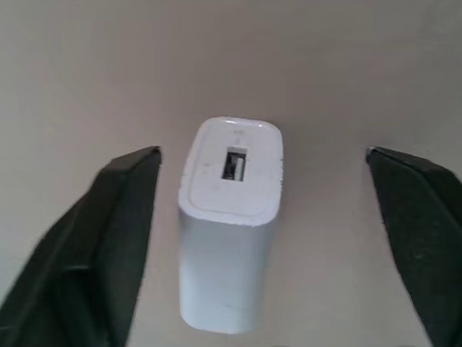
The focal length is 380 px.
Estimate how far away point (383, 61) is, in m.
0.092
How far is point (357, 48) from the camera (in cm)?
9.2
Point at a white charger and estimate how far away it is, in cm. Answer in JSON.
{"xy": [228, 226], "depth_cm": 8.5}
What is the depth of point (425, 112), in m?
0.098
